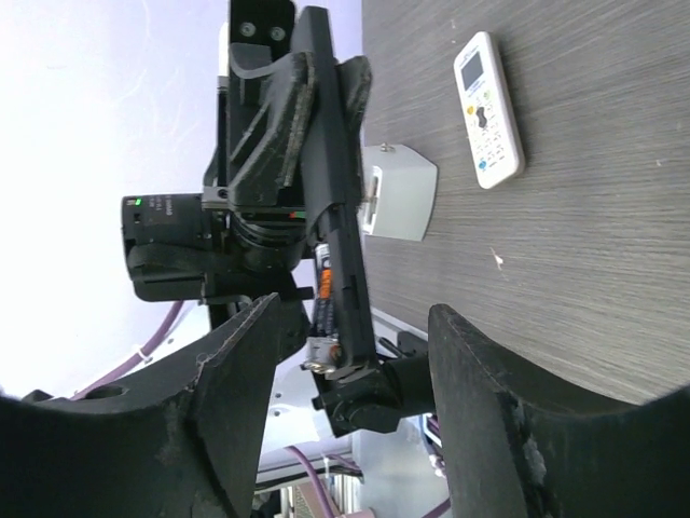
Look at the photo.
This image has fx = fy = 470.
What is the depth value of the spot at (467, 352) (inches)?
3.9 in
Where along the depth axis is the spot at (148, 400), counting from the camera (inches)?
2.7 in
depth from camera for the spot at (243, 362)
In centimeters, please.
10.4 cm
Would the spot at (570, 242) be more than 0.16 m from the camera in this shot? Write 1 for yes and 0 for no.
1
